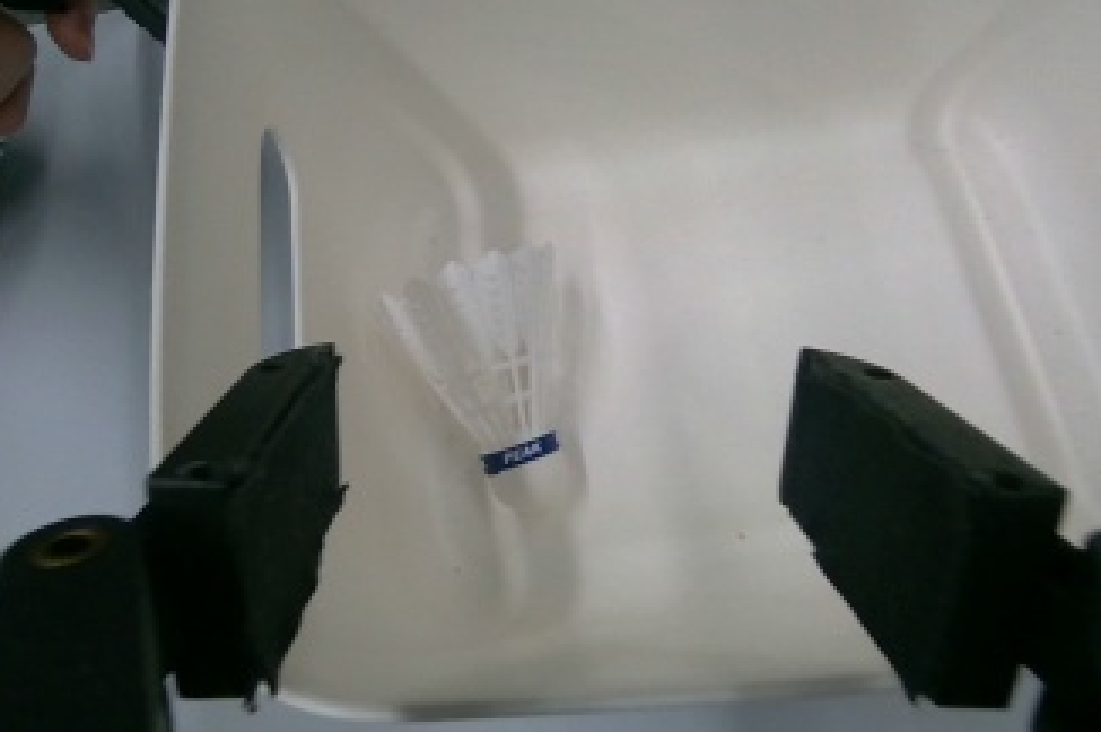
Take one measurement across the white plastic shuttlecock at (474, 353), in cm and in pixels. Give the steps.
Physical span ≈ 6.0 cm
Edges: (468, 265), (483, 461)
Apparent span = √((483 - 468)² + (461 - 265)²) = 197 px
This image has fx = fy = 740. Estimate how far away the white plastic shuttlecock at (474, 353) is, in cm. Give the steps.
Depth = focal length · physical span / apparent span = 740 · 6.0 / 197 = 22.5 cm
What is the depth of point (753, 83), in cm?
26.5
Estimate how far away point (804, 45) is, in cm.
25.1
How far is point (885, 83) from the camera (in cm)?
26.7
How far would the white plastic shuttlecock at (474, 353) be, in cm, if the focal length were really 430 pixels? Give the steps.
Depth = focal length · physical span / apparent span = 430 · 6.0 / 197 = 13.1 cm
